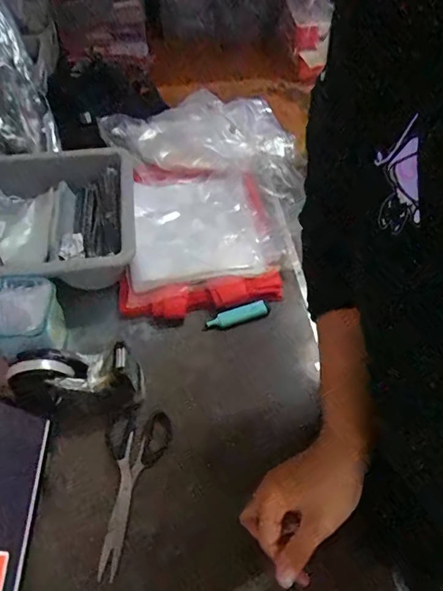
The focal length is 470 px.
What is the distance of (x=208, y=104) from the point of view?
0.916 m

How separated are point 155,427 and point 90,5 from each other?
3.490ft

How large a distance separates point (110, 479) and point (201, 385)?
17.4 cm

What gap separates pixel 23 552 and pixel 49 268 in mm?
367

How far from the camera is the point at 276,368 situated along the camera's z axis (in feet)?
2.292

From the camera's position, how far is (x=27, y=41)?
2.897 feet

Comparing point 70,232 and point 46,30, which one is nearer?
point 70,232

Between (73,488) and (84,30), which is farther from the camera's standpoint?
(84,30)

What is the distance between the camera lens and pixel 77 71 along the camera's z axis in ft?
3.874

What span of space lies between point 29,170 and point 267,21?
2.918 ft

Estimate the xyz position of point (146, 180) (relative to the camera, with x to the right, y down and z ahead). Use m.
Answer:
(-0.141, -0.217, 0.877)

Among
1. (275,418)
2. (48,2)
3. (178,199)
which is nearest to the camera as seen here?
(275,418)

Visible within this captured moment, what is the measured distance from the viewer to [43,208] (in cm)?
81.1

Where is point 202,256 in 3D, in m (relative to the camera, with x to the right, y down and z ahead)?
(-0.031, -0.064, 0.771)

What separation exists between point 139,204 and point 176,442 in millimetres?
419

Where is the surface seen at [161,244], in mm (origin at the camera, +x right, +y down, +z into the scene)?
(-99, -85, 777)

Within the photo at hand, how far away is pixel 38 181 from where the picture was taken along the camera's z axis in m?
0.875

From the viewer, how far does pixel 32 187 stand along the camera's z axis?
2.894 ft

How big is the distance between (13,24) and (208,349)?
0.658 m

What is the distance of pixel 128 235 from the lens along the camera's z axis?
761 mm

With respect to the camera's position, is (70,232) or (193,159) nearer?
(70,232)

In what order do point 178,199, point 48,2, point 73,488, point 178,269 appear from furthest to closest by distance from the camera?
point 48,2 → point 178,199 → point 178,269 → point 73,488

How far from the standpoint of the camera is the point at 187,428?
0.645 m
